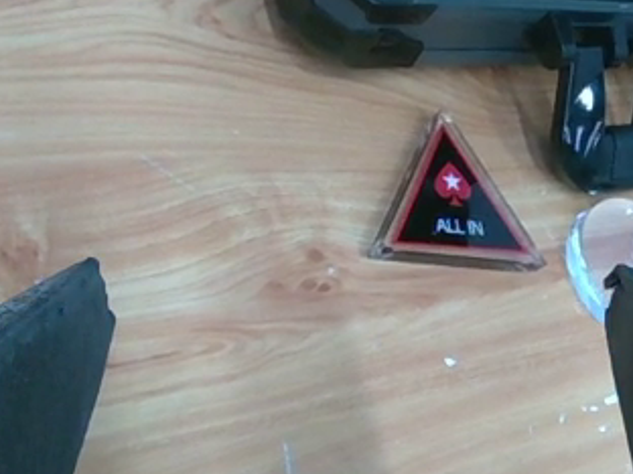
Of the two, the spot at pixel (x=382, y=159) and the spot at pixel (x=49, y=400), which one is farther back?
the spot at pixel (x=382, y=159)
Say which is nearer to the lens: the spot at pixel (x=209, y=183) or the spot at pixel (x=69, y=472).
the spot at pixel (x=69, y=472)
From the viewpoint of this shot, is the spot at pixel (x=230, y=339) under 18 cm away? Return a boolean.
false
